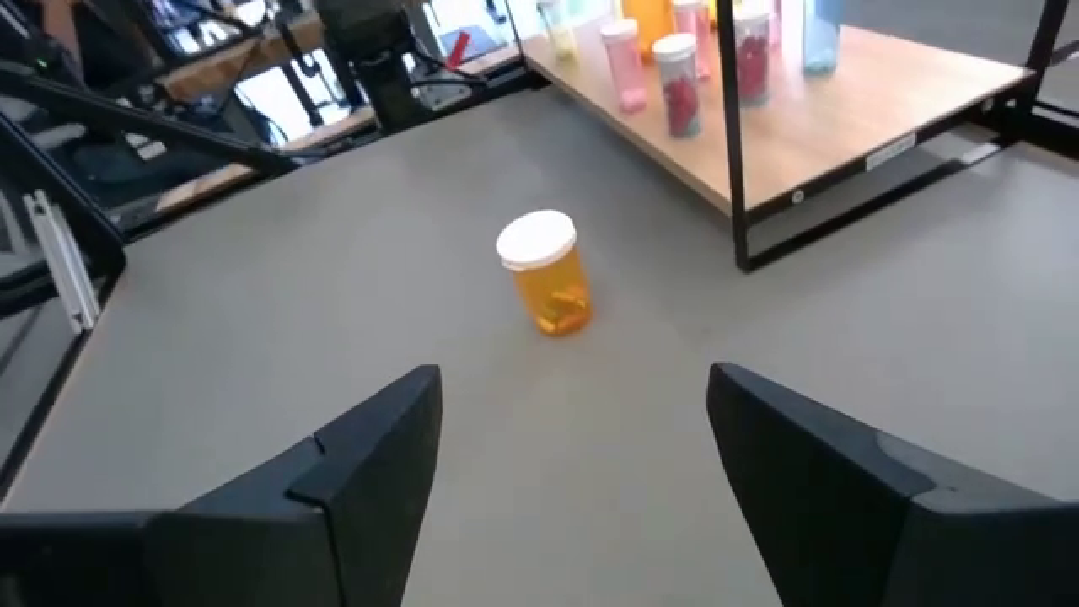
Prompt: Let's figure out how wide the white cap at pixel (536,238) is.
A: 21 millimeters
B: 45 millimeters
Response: B

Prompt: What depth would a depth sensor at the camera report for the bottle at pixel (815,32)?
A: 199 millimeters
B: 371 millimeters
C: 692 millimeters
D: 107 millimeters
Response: B

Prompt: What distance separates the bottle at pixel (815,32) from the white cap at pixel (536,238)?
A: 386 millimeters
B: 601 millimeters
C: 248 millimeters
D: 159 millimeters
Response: C

